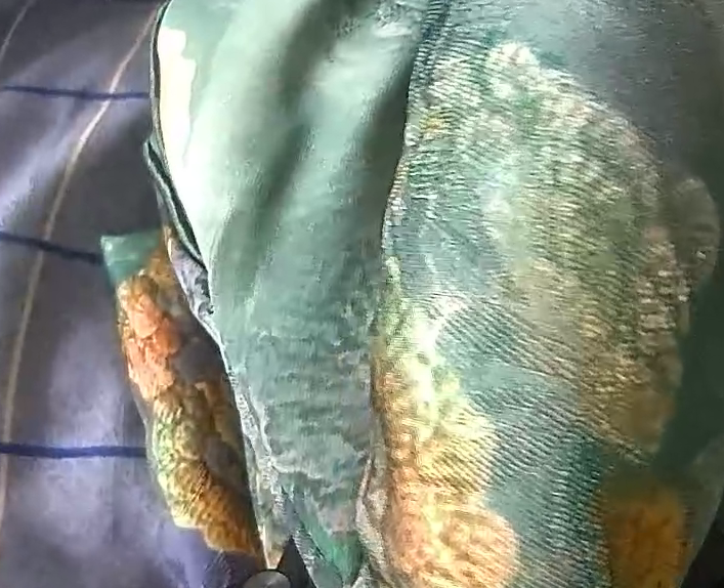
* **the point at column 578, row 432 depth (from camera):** 6 centimetres
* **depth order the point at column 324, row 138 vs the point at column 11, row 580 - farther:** the point at column 11, row 580
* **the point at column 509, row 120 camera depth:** 6 centimetres
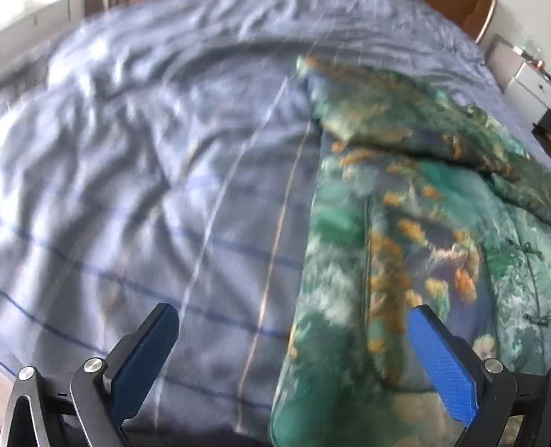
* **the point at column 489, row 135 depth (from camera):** 37 centimetres
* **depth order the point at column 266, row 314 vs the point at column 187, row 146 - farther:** the point at column 187, row 146
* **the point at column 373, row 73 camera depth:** 35 centimetres
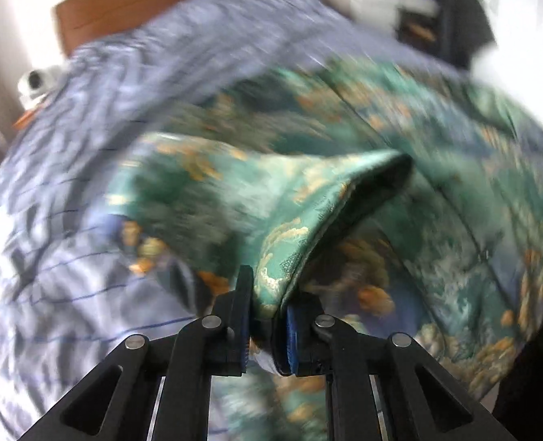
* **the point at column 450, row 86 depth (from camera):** 39 centimetres
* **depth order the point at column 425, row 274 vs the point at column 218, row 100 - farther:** the point at column 218, row 100
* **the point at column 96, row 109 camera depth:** 52 centimetres
